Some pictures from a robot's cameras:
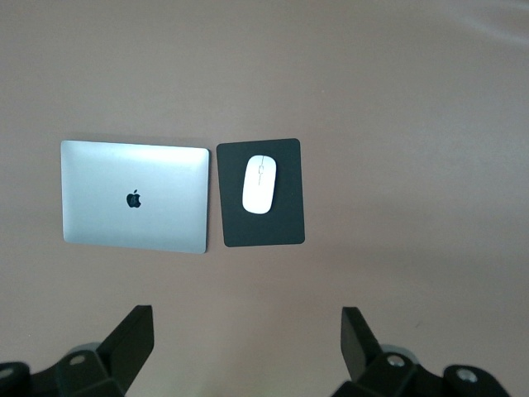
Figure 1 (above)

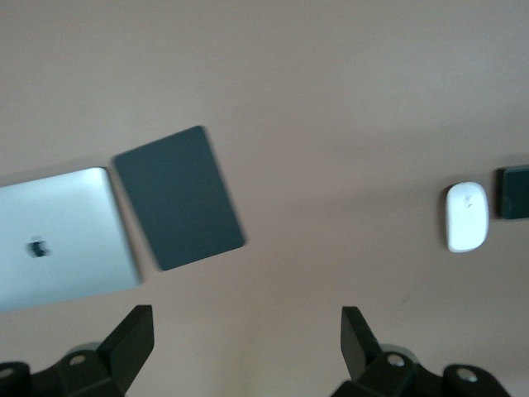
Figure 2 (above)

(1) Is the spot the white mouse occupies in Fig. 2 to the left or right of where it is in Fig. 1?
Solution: right
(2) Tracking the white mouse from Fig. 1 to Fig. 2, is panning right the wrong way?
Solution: no
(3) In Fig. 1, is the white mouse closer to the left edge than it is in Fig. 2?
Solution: yes
